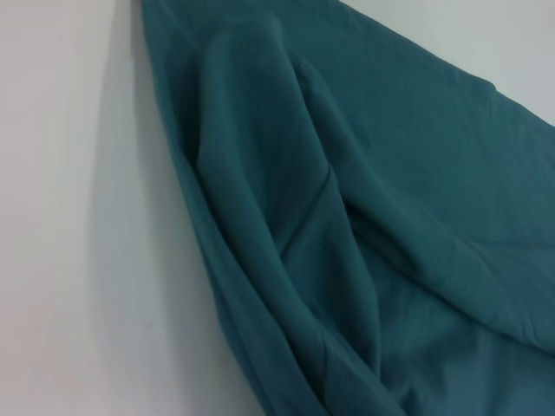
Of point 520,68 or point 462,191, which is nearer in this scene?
point 462,191

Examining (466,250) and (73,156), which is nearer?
(73,156)

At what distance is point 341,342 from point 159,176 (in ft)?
0.42

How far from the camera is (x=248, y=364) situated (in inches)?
9.76

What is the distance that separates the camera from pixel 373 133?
388mm

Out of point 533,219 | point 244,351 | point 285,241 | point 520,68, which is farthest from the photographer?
point 520,68

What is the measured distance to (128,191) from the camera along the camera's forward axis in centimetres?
24.5

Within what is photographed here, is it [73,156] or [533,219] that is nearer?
[73,156]

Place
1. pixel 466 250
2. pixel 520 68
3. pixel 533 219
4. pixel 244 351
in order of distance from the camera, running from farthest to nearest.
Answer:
pixel 520 68 → pixel 533 219 → pixel 466 250 → pixel 244 351

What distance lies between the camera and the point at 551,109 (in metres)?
0.62

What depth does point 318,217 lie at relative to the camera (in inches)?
12.13

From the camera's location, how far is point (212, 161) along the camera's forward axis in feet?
0.92

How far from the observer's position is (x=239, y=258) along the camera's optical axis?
27.0cm

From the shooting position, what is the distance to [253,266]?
269 mm

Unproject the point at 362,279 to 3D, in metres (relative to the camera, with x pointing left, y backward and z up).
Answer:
(-0.053, -0.307, -0.039)

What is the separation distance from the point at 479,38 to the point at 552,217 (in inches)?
8.55

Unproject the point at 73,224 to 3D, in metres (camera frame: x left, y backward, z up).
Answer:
(0.083, -0.223, -0.006)

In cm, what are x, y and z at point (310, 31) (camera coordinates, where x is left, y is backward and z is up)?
(-2.9, -39.4, 13.4)

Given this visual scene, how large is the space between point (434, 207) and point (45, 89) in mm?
274

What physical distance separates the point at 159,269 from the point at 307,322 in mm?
82

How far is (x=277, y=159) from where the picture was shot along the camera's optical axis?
12.29 inches

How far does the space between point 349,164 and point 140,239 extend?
15.8 cm

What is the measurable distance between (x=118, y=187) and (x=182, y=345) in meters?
0.08
